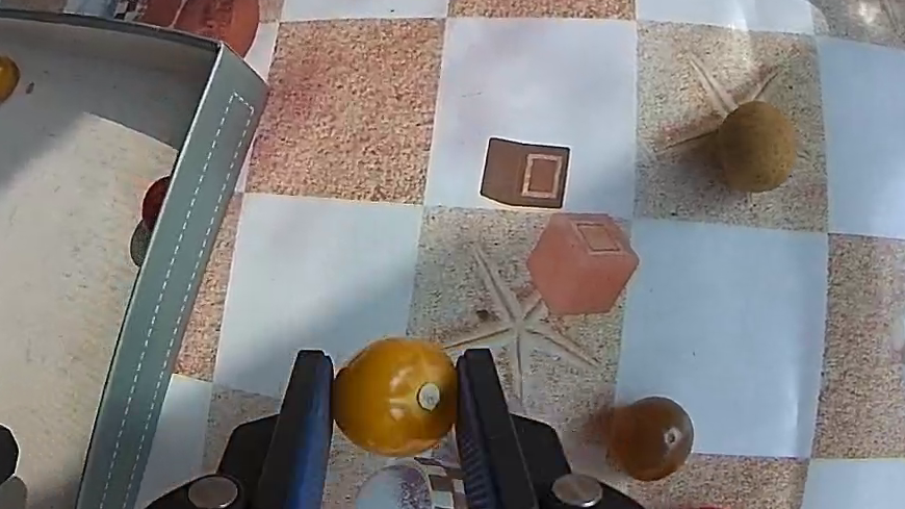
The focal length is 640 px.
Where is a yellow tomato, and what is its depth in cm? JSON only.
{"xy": [394, 397], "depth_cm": 11.1}
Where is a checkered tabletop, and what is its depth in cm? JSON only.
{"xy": [540, 81], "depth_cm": 19.8}
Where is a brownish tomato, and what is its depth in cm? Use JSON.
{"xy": [655, 439], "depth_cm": 14.5}
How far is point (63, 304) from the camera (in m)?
0.227
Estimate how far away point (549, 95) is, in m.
0.196
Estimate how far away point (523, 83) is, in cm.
19.9
